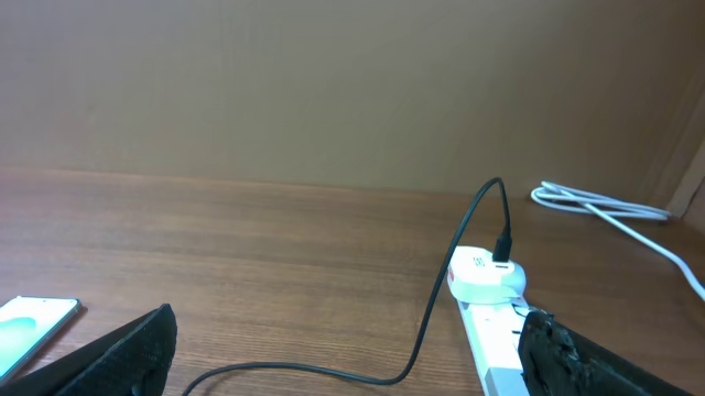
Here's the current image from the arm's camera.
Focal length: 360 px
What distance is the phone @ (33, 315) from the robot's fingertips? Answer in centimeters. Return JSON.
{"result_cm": 37.4}

